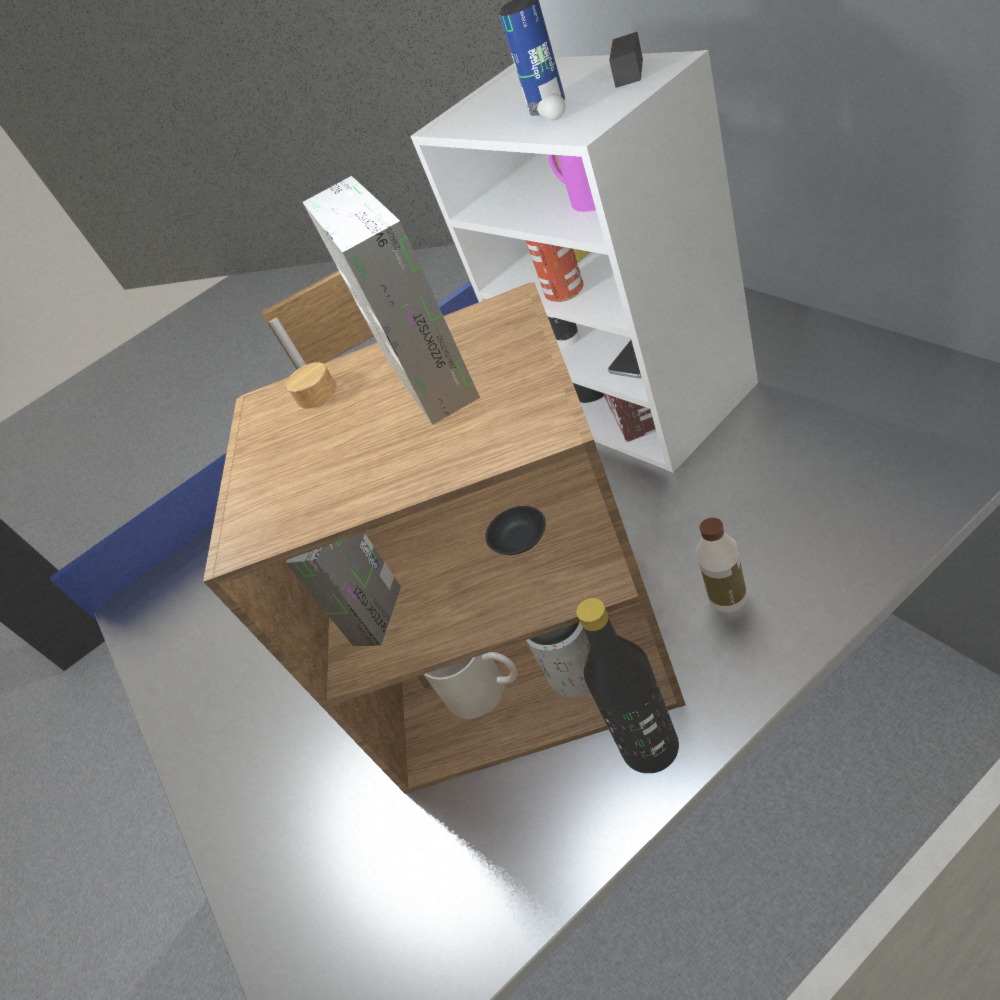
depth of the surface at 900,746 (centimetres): 176.7
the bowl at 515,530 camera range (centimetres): 102.3
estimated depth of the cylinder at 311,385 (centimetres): 92.1
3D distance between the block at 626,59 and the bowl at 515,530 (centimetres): 63.5
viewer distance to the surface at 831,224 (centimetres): 136.9
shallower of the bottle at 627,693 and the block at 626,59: bottle
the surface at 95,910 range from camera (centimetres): 217.1
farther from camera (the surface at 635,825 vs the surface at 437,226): surface at 437,226
